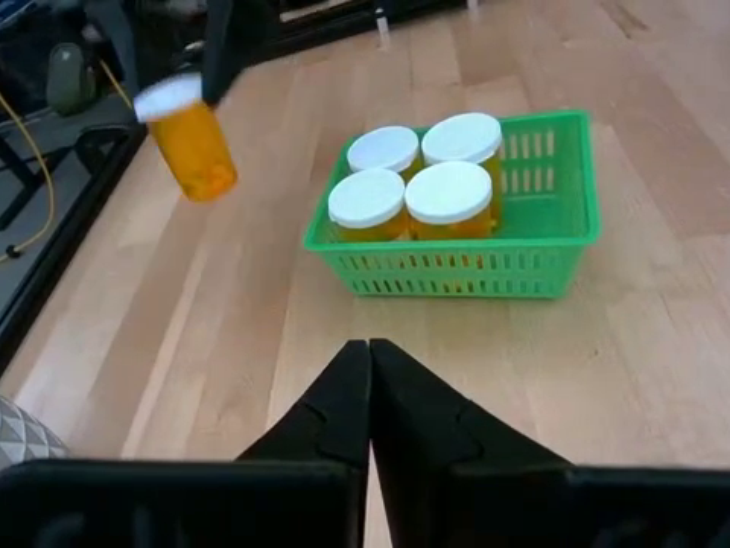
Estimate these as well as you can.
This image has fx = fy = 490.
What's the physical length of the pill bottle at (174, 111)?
3.0 inches
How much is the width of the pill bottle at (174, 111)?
1.5 inches
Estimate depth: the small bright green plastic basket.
10.0 inches
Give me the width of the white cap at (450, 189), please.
1.8 inches
